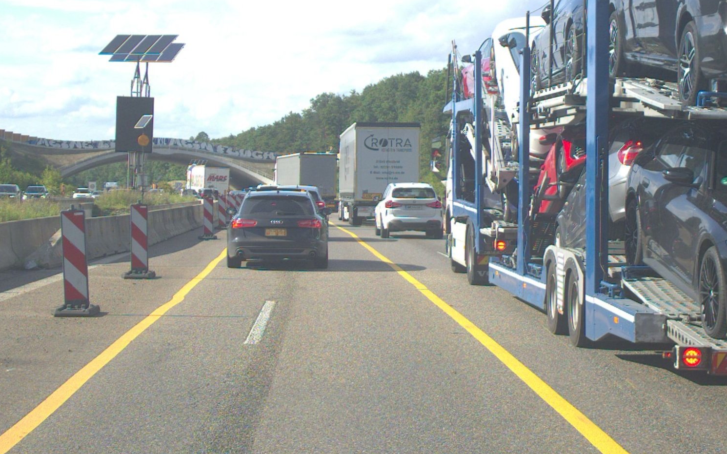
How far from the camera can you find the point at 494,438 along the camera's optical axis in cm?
1021

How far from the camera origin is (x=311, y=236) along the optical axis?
96.8 ft

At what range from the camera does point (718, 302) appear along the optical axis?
40.3ft

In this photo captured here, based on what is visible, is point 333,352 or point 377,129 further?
point 377,129

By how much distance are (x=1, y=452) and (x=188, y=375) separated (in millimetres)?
3842

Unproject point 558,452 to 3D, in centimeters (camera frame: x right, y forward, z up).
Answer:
(113, 969, -129)

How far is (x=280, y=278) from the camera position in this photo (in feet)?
89.3

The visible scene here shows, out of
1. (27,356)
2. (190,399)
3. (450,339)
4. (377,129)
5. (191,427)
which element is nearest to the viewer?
(191,427)

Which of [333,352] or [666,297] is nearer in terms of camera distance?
[666,297]

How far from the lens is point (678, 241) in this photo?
13438 millimetres

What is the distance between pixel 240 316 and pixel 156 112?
43260 mm

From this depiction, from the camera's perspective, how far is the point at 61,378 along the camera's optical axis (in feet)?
42.9

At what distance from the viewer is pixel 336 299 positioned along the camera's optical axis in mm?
22447

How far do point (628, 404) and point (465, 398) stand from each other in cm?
120

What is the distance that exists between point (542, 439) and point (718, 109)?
10.5 feet

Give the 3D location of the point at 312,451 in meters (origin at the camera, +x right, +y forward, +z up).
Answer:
(-0.30, 9.67, -1.29)

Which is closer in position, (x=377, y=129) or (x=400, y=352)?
(x=400, y=352)

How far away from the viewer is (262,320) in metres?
18.7

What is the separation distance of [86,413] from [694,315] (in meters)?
4.74

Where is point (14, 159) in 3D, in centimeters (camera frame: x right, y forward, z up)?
(-400, 1908, 76)

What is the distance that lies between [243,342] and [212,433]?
602 cm

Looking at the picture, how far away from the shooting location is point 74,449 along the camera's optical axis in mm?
9672

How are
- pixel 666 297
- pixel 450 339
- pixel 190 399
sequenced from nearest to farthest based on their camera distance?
pixel 190 399 < pixel 666 297 < pixel 450 339
